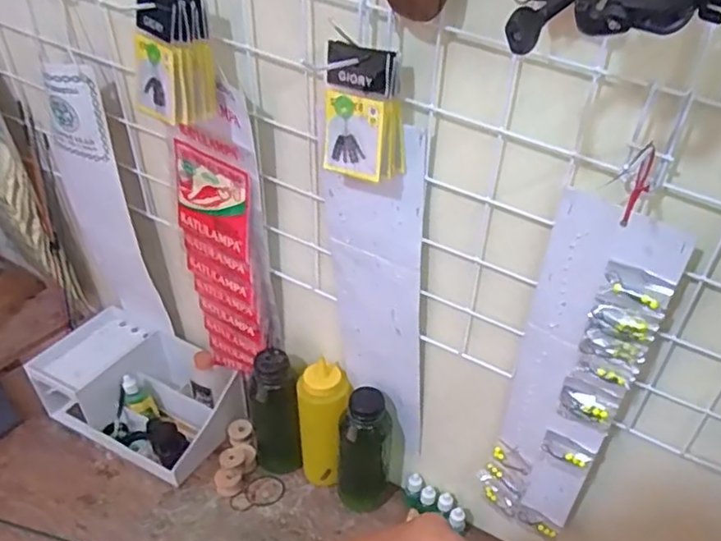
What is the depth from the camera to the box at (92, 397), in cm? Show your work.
Edge pixels: (41, 351), (218, 447)
True size parallel to the image plane ≈ 27.6 cm
Apparent size = sqrt((218 - 41)^2 + (447 - 351)^2) = 201 px
Focal length ≈ 630 px
Depth = focal length * true size / apparent size = 630 * 27.6 / 201 = 86.5 cm
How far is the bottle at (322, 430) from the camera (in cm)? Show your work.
Edge pixels: (324, 358), (324, 487)
True size parallel to the image plane ≈ 16.0 cm
Apparent size = 487 - 358 = 129 px
Depth = focal length * true size / apparent size = 630 * 16.0 / 129 = 78.1 cm
